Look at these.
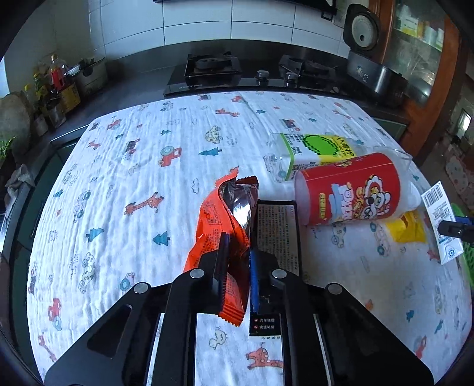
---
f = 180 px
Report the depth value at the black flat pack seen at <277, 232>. Maybe 6.3 inches.
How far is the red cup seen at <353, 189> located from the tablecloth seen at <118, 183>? I get 11.0 inches.
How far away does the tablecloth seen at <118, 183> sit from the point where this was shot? Depth: 8.4 inches.
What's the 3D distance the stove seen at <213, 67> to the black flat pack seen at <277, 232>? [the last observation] About 25.0 inches apart.
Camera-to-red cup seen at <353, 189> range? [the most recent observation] Roughly 5.5 inches from the viewpoint.
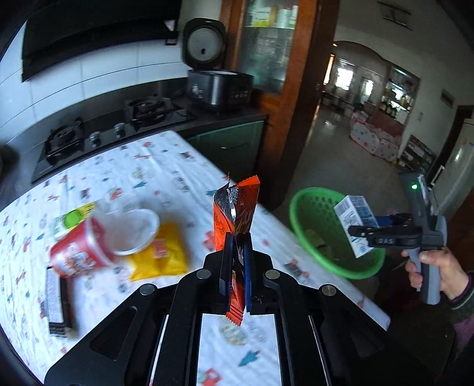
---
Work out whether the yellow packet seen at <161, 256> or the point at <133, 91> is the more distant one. The point at <133, 91> is the farther one.
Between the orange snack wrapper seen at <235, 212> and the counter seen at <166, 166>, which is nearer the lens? The orange snack wrapper, it seems.
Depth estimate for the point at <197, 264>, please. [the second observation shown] I'd estimate 9.9 inches.
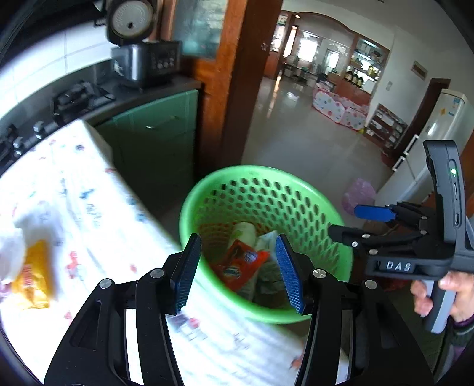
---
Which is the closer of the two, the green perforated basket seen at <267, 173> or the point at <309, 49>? Looks like the green perforated basket seen at <267, 173>.
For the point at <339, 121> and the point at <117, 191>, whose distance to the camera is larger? Farther: the point at <339, 121>
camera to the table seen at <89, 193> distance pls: It's roughly 8.3 inches from the lens.
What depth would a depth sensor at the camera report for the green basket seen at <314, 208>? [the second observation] The green basket seen at <314, 208> sits about 18.9 inches away.
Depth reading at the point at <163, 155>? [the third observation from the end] Estimated at 9.9 inches.
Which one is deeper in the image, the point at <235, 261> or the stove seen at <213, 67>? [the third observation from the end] That's the stove seen at <213, 67>.
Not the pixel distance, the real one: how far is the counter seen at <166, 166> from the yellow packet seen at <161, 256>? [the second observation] approx 9.9 inches
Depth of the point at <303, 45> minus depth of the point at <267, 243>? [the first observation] Estimated 22.3 inches.
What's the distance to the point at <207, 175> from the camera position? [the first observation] The point at <207, 175> sits about 8.9 inches away.
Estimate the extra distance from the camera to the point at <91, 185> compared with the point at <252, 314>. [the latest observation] About 2.6 inches.
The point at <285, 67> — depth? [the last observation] About 173.8 inches from the camera.
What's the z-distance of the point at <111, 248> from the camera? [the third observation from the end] The camera is 6.2 inches from the point at <111, 248>.
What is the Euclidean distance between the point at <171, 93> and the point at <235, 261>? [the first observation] Estimated: 19.5 inches.
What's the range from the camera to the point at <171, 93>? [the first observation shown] The depth is 17.1 inches.
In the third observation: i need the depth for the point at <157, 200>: Looks like 36.1 inches.
